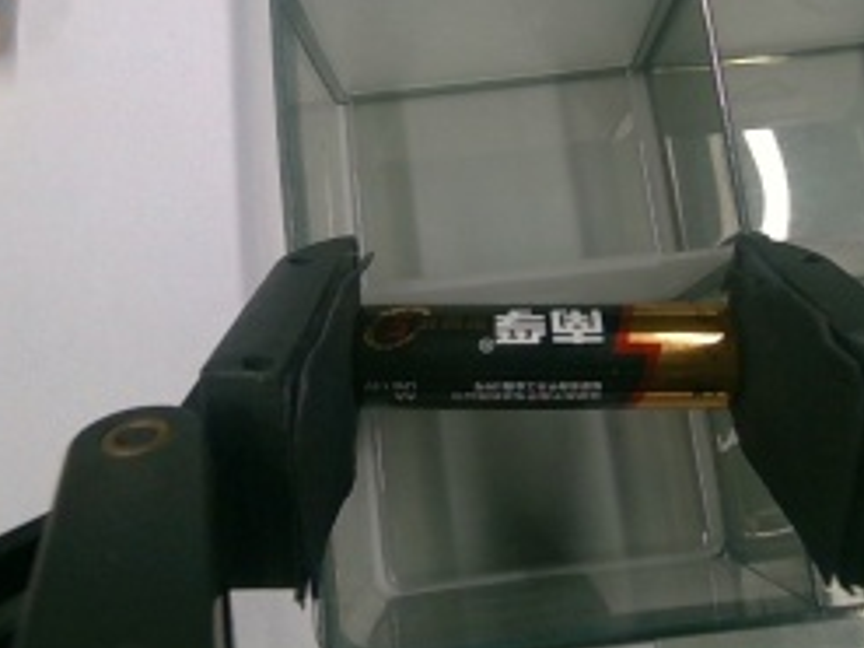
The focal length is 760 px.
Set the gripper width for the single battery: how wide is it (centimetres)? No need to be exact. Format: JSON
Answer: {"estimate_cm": 1}
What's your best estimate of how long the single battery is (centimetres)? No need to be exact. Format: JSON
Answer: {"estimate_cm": 4}
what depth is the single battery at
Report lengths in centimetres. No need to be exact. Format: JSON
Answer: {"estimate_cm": 8}
